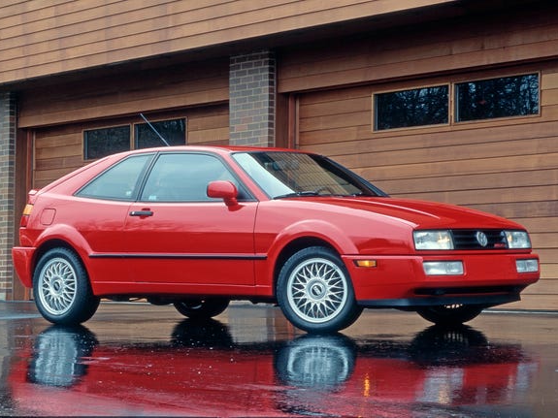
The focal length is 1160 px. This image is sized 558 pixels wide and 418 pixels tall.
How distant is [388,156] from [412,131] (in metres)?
0.47

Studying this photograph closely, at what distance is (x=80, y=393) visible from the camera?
554 centimetres

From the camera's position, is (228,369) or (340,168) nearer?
(228,369)

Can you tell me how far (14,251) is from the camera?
34.2 ft

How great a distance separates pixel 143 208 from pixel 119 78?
8044 mm

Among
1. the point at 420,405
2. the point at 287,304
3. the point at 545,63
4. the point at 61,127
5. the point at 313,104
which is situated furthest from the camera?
the point at 61,127

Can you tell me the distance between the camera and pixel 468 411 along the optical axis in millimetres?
5098

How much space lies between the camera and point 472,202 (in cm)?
1314

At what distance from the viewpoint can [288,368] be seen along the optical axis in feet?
21.6

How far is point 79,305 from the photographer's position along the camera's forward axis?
9.84 meters

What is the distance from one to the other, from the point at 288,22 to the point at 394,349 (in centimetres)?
703

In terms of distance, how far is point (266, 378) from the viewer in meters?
6.09

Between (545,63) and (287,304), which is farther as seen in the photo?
(545,63)

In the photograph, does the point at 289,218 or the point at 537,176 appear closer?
the point at 289,218

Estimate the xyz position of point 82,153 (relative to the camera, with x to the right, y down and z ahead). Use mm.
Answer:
(-3042, -858, 18074)

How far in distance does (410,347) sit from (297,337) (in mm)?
1057

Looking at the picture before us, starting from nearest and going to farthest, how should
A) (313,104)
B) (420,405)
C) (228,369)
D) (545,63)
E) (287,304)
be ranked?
(420,405) → (228,369) → (287,304) → (545,63) → (313,104)

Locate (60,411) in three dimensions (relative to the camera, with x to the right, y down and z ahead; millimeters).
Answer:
(-930, 864, 4961)

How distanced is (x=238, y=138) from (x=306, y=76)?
4.23 ft

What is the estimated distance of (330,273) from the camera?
27.7ft

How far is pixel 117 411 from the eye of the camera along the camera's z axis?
495cm

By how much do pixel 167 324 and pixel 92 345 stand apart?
7.25 feet

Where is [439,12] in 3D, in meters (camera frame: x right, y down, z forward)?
(1.79, -2.20, 12.99)
